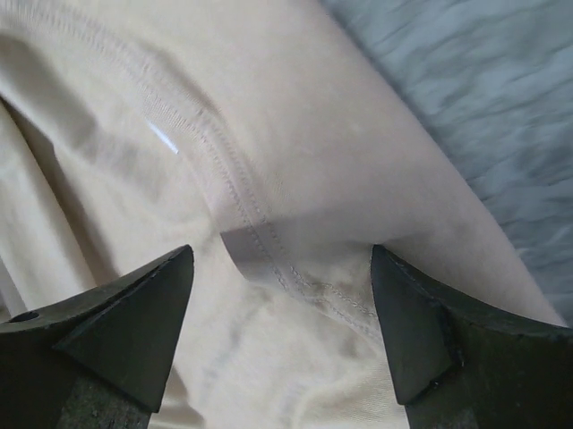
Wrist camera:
Q: Tell which is farther away: the surface at column 85, row 26 or the surface at column 413, row 374.
A: the surface at column 85, row 26
Q: What is the depth value of the surface at column 16, row 229?
A: approximately 9.5 inches
Q: How far back from the lens is the surface at column 524, row 232?
A: approximately 4.9 inches
